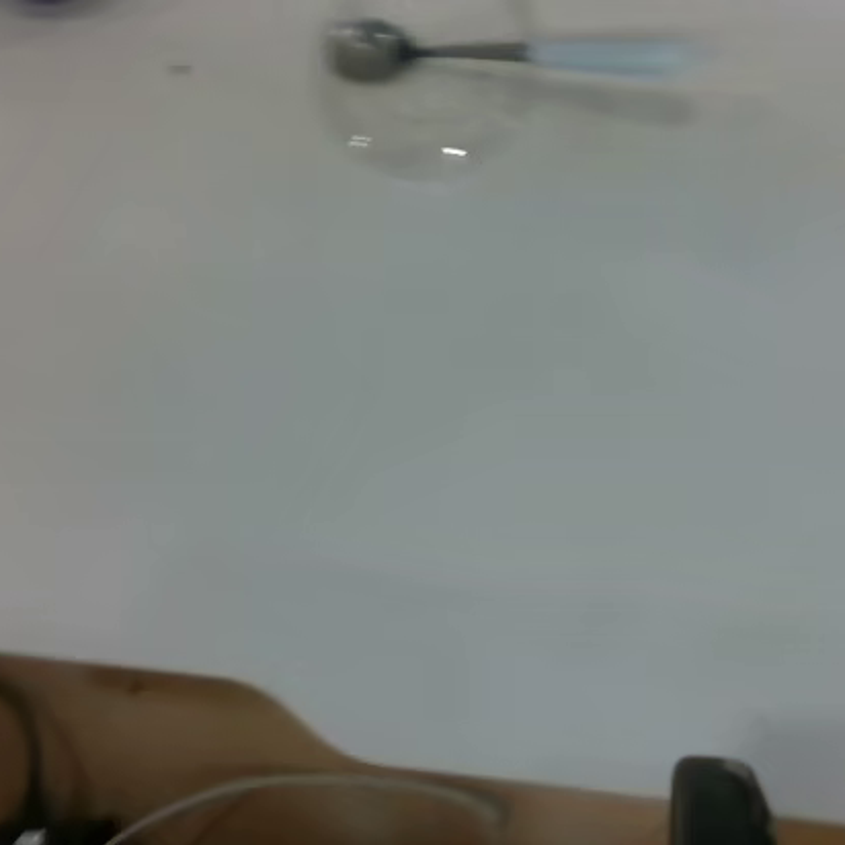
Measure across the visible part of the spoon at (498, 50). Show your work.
True size ≈ 14.5 cm
Edge pixels: (327, 50), (692, 50)
Apparent size = 692 − 327 = 365 px
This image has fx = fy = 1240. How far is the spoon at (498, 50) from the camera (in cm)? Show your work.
Distance = focal length × true size ÷ apparent size = 1240 × 14.5 ÷ 365 = 49.3 cm
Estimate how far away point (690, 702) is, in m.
0.454
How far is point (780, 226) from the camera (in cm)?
47.3
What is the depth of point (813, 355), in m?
0.465
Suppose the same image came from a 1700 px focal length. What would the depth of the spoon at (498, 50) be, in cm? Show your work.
Distance = focal length × true size ÷ apparent size = 1700 × 14.5 ÷ 365 = 67.5 cm
